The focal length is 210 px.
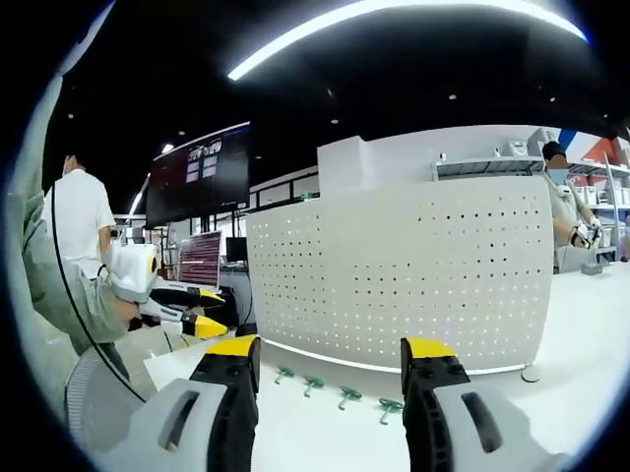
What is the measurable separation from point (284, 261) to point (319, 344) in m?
0.215

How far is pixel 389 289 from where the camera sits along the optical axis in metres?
0.362

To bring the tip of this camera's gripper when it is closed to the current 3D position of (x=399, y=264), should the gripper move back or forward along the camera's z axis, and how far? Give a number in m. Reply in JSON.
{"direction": "forward", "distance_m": 0.225}

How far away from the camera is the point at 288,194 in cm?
426.5

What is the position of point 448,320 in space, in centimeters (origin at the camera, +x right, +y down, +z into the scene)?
(21.8, 13.9, 30.6)

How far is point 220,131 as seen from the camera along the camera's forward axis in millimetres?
682

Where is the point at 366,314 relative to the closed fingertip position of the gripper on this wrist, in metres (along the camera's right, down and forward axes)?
(0.069, 0.086, 0.259)

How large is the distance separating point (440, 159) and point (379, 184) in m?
1.034

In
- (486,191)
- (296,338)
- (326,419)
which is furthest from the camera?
(296,338)

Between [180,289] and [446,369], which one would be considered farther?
[180,289]

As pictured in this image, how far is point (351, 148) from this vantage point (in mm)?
2832

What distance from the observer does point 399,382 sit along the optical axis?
1.038 ft

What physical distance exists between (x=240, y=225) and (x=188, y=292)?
525.2cm

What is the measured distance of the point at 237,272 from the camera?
2.359 m

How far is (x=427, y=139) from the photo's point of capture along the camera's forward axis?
94.96 inches

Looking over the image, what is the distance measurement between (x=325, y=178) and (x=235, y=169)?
2505mm

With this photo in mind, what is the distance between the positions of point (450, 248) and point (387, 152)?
285.2 centimetres

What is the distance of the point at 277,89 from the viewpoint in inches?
77.07

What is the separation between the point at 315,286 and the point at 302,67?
231.3 cm

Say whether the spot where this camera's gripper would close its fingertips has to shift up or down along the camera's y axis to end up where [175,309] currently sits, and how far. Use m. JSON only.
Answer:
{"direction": "down", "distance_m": 0.039}

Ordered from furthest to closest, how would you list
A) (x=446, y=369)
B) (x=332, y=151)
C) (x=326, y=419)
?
(x=332, y=151), (x=326, y=419), (x=446, y=369)

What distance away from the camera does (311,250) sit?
445 mm

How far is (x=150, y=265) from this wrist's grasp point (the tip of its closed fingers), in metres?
0.253

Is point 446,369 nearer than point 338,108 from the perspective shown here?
Yes

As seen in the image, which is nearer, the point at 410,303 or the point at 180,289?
the point at 180,289

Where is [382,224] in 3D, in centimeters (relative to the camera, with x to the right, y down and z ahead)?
(10.2, -3.1, 36.6)

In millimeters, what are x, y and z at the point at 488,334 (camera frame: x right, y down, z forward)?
(296, 169, 264)
